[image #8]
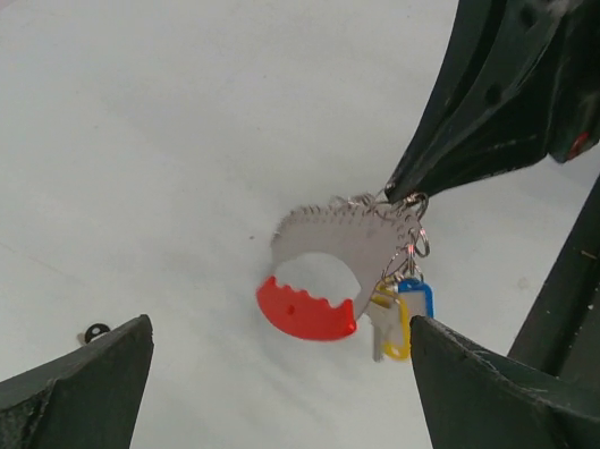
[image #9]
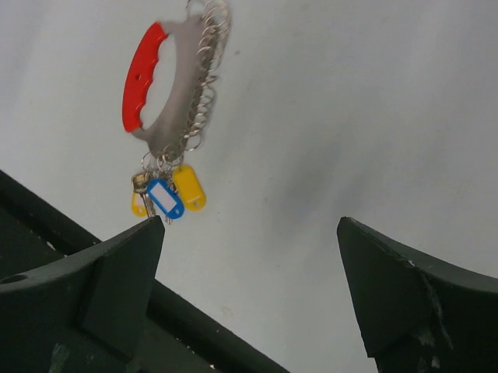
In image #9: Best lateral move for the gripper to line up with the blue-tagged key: left.
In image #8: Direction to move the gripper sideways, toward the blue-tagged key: right.
